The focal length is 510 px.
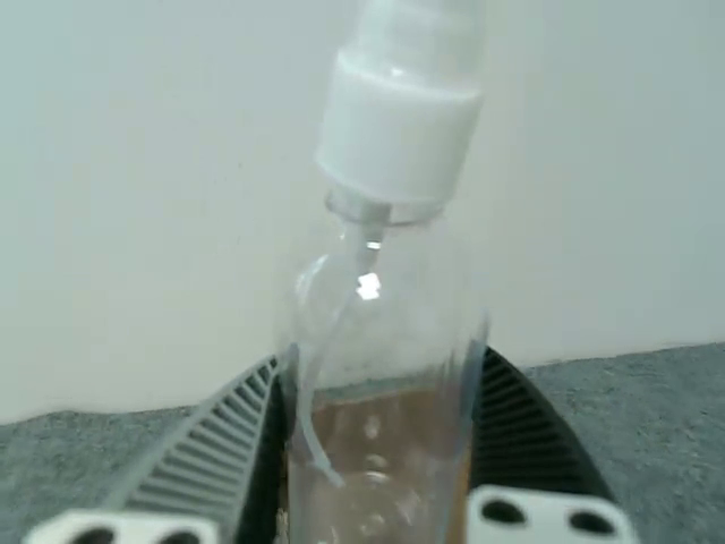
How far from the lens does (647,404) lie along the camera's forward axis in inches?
16.36

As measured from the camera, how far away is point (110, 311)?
425mm

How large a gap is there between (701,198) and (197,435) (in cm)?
51.9

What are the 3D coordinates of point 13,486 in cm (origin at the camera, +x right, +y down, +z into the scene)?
(-25.0, 15.2, 36.6)

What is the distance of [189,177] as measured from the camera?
392mm

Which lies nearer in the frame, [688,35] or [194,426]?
[194,426]

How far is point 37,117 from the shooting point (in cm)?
34.7

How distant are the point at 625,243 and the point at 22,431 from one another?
555 millimetres

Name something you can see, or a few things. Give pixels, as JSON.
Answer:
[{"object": "clear bottle", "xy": [385, 295]}]

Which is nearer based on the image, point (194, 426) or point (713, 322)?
point (194, 426)

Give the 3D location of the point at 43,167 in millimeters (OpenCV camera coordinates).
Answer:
(-226, -77, 365)

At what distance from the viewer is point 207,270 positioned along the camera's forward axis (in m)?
0.430

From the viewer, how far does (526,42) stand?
14.76 inches

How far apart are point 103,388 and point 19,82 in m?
0.251

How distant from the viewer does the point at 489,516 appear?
0.241 ft

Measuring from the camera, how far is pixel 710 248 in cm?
50.1

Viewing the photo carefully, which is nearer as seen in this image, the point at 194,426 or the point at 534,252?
the point at 194,426

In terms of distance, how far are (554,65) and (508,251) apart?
0.162 metres
